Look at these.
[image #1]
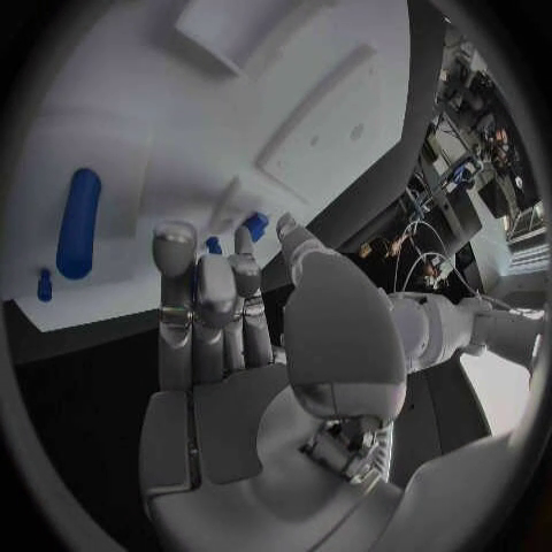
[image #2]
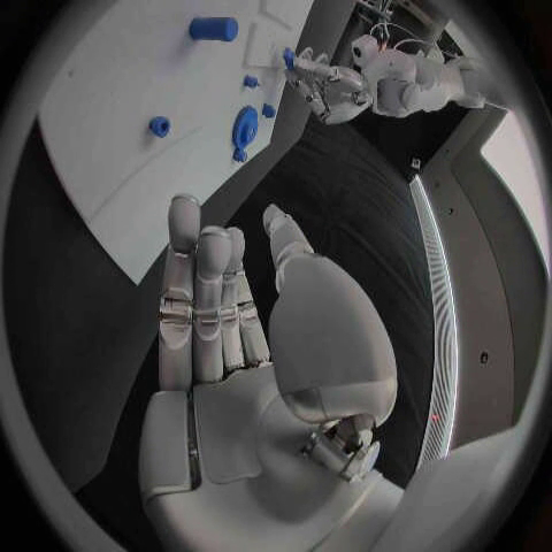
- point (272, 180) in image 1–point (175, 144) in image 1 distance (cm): 8
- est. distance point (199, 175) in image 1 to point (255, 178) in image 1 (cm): 5
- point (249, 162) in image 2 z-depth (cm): 32
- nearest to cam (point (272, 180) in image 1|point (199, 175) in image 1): point (199, 175) in image 1
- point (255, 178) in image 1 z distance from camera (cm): 12
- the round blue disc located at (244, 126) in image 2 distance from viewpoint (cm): 19
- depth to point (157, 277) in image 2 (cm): 21
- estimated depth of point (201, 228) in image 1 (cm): 13
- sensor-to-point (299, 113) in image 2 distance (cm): 44
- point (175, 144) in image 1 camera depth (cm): 6
